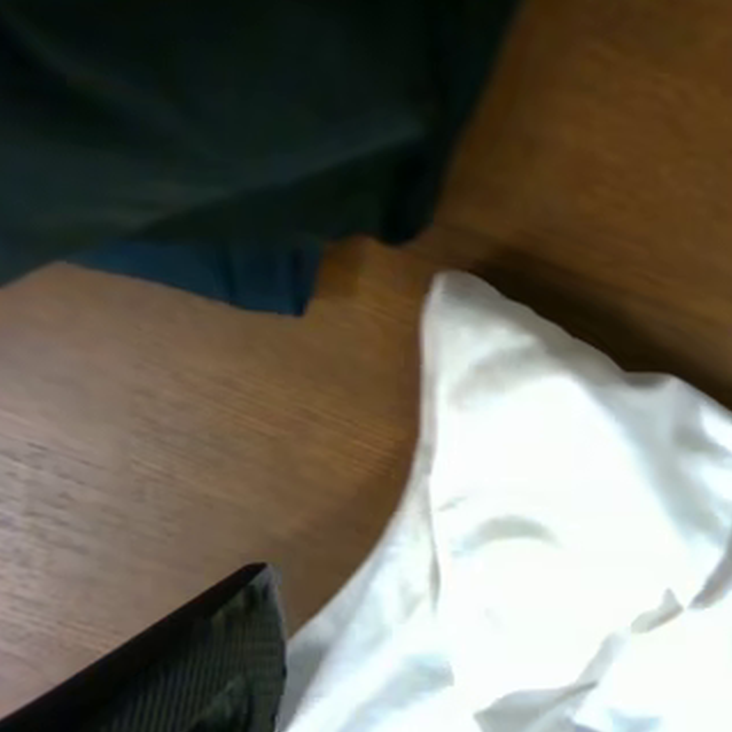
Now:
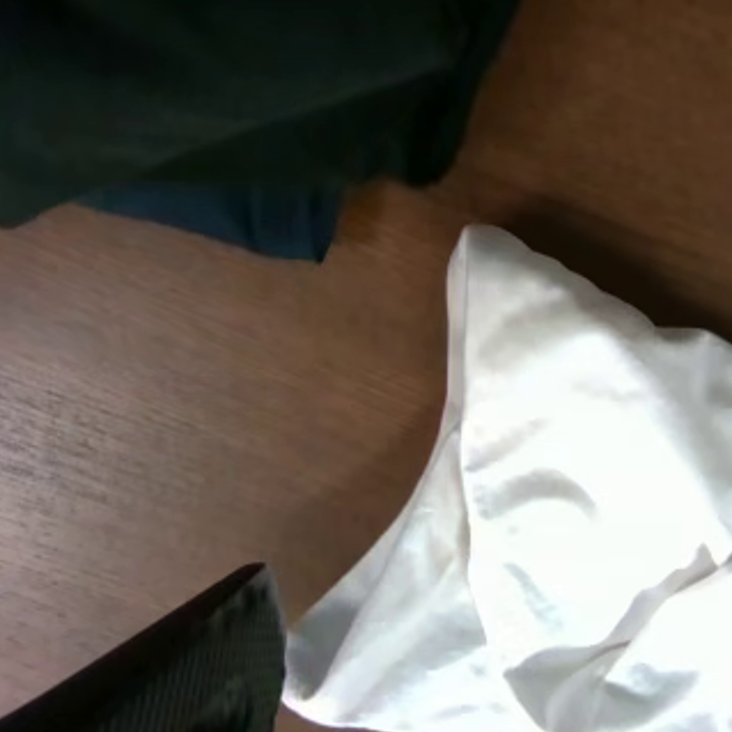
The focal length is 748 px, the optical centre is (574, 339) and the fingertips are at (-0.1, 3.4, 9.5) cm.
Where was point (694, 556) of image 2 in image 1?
[660, 600]
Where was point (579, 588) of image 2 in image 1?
[547, 628]
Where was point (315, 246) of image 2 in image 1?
[295, 301]
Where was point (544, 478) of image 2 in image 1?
[513, 519]
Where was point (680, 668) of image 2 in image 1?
[647, 713]
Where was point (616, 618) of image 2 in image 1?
[584, 661]
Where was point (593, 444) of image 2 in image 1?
[561, 484]
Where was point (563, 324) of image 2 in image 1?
[532, 369]
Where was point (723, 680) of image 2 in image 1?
[690, 721]
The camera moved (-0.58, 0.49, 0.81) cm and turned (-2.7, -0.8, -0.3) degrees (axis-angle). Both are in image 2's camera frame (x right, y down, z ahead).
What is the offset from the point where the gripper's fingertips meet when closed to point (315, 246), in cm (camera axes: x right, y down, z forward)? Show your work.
Match in image 1: (295, 301)
Lens distortion: small
Corrected for the turn = (295, 301) rotated by (2.7, 0.8, 0.3) degrees = (306, 264)
Shift in y = 264 - 246 = 18 px
Pixels from centre = 264 - 339 = -75 px
Depth = (focal length * move down - pixels from centre * move ahead) / shift = (748 * 0.49 - (-75) * 0.81) / 18 = (366.52 - (-60.75)) / 18 = 427.27 / 18 = 23.7 cm
Right of the camera = (x - centre x) * depth / focal length = (315 - 574) * 23.7 / 748 = -8.2 cm
Down from the camera = (y - centre y) * depth / focal length = (246 - 339) * 23.7 / 748 = -2.9 cm
Offset = (right, down, depth) - fingertips = (-8.2, -2.9, 23.7) - (-0.1, 3.4, 9.5) = (-8.1, -6.3, 14.2) cm
Between the fingers? no
